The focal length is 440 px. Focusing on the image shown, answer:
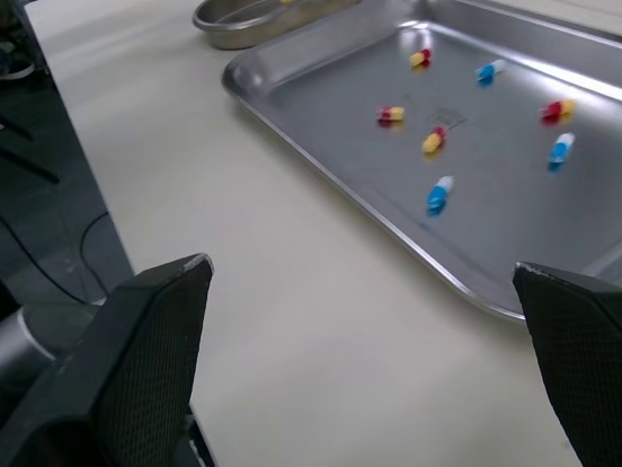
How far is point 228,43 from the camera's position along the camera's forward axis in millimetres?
414

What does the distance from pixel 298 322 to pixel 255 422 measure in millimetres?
45

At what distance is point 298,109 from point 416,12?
15.2 centimetres

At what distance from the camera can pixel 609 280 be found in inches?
6.73

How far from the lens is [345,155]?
26.9 centimetres

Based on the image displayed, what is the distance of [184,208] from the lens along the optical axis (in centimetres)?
26.6

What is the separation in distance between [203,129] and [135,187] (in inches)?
2.72

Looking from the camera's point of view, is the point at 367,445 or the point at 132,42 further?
the point at 132,42

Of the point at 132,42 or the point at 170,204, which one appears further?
the point at 132,42

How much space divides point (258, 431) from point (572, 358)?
0.121 metres

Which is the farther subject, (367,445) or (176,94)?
(176,94)

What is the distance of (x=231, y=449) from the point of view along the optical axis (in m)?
0.161

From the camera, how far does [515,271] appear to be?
4.03 inches

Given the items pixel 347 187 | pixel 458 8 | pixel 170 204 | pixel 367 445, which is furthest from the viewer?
pixel 458 8

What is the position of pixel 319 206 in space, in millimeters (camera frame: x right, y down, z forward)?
(5, -14, 243)

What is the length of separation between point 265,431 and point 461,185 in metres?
0.155

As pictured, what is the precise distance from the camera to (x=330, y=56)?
0.362 meters

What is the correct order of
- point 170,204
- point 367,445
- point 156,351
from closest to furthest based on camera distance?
point 156,351 < point 367,445 < point 170,204

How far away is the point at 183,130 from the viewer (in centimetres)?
33.2

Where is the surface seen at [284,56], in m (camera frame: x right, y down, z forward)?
(-0.021, -0.138, 0.347)

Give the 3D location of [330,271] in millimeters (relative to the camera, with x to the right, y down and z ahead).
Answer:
(9, 18, 209)

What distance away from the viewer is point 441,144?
25.9 cm

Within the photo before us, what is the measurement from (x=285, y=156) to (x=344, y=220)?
7.5 centimetres
